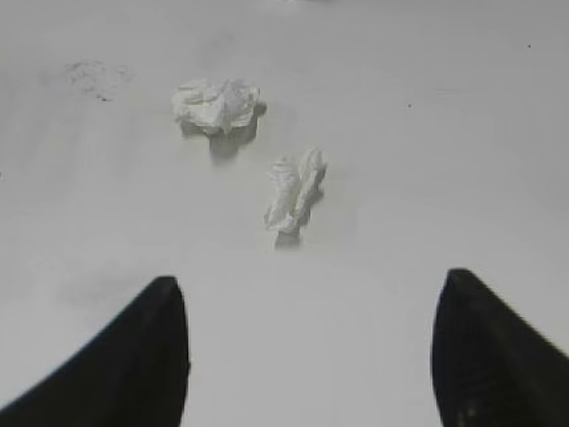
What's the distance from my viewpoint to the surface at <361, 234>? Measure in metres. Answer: 0.400 m, roughly.
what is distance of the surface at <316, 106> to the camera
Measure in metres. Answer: It's about 0.466 m away.
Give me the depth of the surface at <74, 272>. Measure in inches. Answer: Somewhere near 15.3 in.
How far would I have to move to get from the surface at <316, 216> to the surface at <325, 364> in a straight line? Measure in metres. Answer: About 0.097 m.
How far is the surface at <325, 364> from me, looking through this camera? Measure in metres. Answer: 0.351 m.
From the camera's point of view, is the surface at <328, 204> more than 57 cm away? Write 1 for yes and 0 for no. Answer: 0
